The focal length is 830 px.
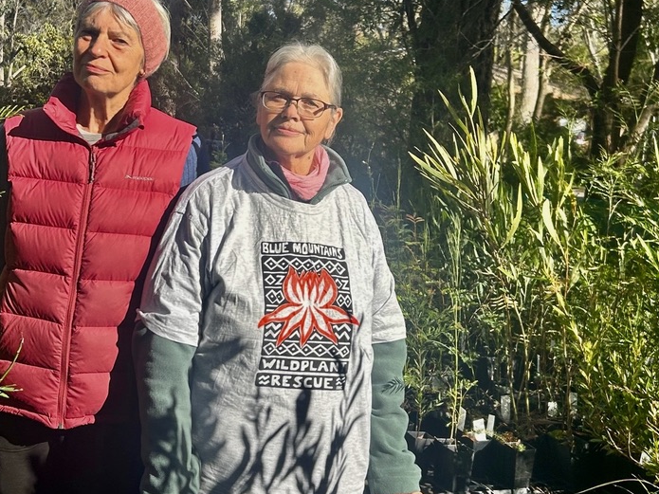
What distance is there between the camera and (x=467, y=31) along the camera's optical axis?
5.24 meters

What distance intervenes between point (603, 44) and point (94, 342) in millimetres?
5075

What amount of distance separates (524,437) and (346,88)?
374 cm

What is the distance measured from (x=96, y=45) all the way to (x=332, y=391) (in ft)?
2.78

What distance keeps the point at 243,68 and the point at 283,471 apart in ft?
27.3

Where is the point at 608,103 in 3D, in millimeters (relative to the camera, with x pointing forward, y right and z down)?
(4411, 1454, -750)

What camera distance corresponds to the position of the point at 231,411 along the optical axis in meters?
1.58

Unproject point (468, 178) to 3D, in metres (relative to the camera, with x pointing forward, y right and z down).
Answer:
(2.36, 0.39, -0.19)

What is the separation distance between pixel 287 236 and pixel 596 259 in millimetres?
1419

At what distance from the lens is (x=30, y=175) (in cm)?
169

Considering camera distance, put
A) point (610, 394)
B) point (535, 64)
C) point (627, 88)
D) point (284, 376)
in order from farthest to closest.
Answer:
1. point (535, 64)
2. point (627, 88)
3. point (610, 394)
4. point (284, 376)

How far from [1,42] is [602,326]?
2630 centimetres

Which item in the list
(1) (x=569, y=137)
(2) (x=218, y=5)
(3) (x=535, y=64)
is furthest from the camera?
(2) (x=218, y=5)

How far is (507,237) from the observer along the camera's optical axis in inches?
94.3

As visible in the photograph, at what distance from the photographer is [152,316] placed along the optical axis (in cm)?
153

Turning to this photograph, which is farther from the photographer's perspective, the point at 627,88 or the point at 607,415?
the point at 627,88

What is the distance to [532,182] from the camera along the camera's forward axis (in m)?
2.47

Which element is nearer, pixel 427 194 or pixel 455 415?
pixel 455 415

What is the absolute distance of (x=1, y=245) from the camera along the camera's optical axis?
180cm

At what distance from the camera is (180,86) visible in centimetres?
1031

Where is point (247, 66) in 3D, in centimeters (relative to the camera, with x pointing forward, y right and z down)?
(948, -94, -207)

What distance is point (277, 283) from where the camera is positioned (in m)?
1.57

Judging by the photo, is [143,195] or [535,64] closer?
[143,195]
